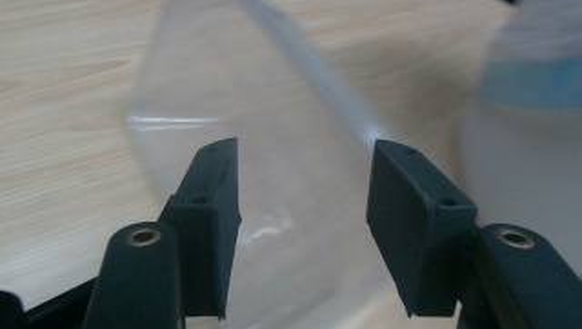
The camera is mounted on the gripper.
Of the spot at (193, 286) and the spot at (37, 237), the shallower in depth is the spot at (193, 286).
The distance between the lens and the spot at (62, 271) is 17.8 cm.
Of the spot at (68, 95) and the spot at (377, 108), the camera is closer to the spot at (68, 95).
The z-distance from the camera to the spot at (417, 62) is 40.0 cm.
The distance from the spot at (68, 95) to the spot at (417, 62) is 31.5 cm.
